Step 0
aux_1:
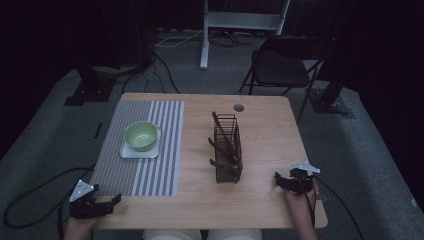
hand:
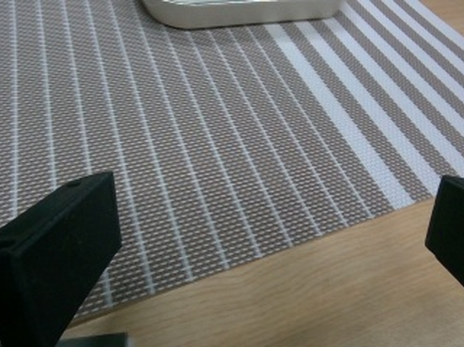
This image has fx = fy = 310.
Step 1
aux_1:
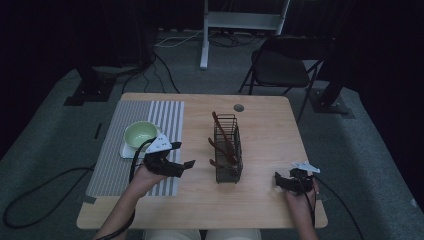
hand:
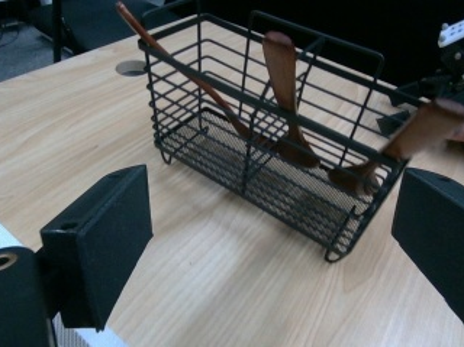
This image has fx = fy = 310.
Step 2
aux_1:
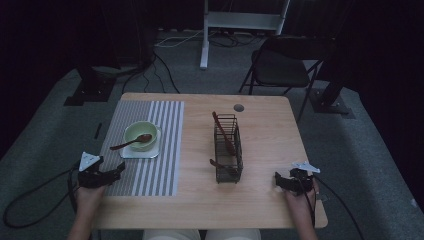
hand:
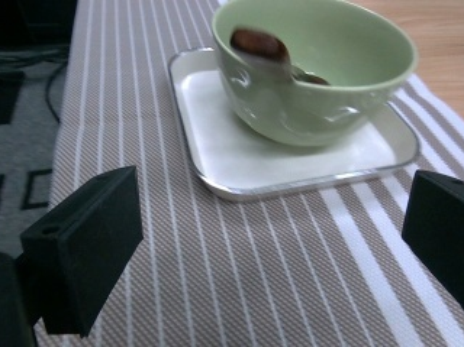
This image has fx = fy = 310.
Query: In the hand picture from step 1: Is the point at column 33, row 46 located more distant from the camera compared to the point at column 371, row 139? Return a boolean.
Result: True
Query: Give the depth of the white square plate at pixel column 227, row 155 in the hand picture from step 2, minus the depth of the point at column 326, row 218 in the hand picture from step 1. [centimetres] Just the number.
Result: -9.1
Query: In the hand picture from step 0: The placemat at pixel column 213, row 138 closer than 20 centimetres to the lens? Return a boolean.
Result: True
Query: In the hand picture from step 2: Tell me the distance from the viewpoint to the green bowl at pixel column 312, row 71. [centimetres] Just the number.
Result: 24.5
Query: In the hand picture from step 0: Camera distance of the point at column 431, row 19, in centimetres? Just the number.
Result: 23.9
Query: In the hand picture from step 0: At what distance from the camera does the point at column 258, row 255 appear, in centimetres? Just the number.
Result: 11.4
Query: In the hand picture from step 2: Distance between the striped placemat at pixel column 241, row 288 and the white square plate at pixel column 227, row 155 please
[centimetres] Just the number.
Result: 8.6
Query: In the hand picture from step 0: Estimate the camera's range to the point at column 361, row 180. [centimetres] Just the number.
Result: 13.9
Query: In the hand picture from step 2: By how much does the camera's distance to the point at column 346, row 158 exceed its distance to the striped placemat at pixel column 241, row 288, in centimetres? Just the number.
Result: 5.8
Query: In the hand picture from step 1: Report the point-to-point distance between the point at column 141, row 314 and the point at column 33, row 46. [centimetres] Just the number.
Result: 184.6
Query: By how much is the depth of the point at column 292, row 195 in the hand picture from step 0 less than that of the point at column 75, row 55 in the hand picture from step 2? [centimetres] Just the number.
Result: 14.3
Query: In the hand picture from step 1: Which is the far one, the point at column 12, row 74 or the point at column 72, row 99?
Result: point at column 12, row 74
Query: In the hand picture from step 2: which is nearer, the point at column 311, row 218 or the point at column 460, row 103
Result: point at column 311, row 218
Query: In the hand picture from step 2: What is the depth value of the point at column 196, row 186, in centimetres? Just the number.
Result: 19.0
